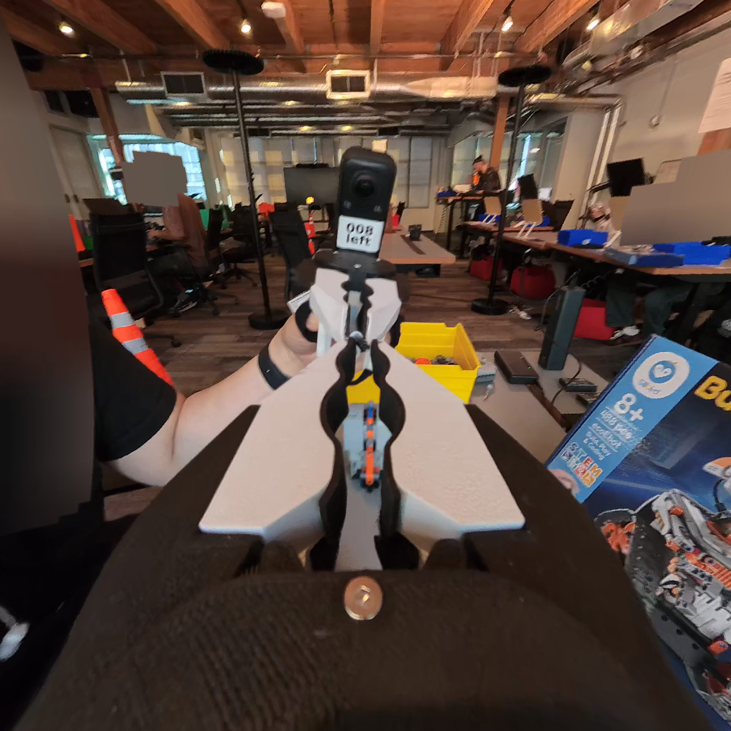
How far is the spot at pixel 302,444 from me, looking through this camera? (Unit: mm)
82
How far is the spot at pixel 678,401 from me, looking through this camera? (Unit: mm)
282
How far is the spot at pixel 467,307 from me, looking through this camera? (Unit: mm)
3566
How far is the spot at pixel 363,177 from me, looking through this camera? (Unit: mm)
262
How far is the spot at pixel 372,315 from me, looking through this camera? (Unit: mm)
200
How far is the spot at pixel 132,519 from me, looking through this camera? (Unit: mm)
405
